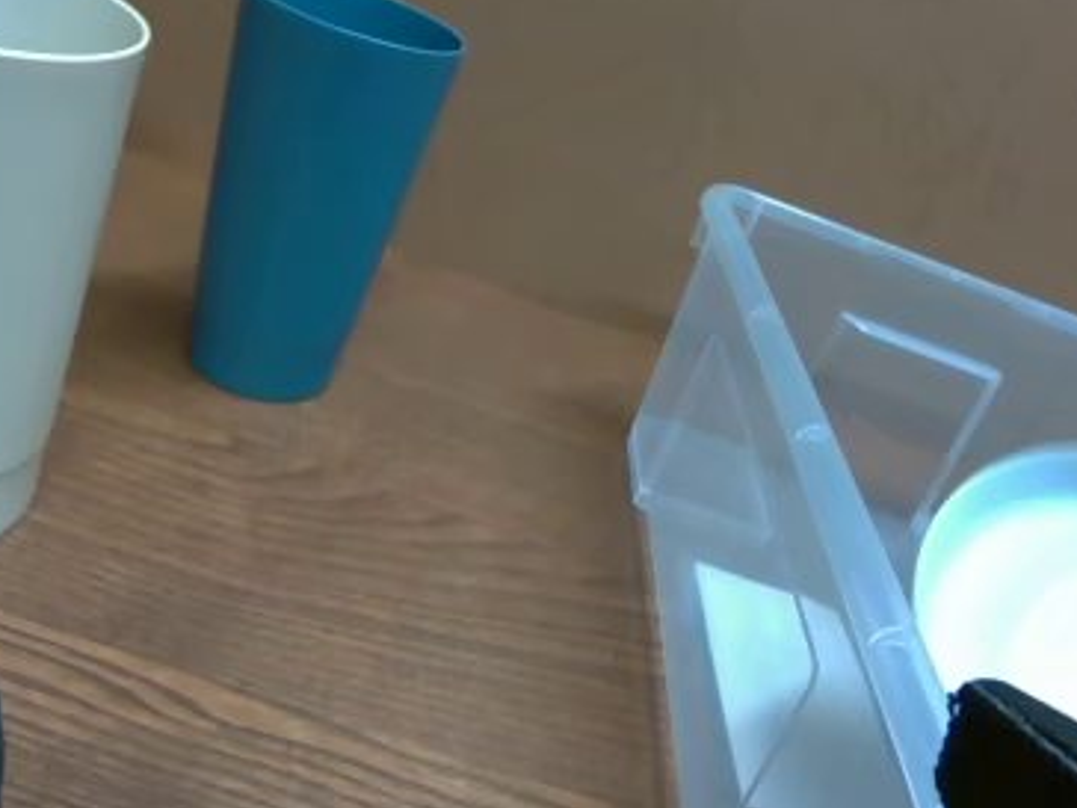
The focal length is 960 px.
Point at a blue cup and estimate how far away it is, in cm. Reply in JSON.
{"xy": [341, 72], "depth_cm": 34.0}
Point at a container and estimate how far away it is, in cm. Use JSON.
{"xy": [862, 371], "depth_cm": 48.8}
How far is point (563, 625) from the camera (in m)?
0.365
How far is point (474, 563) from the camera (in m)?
0.378
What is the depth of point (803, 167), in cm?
57.0
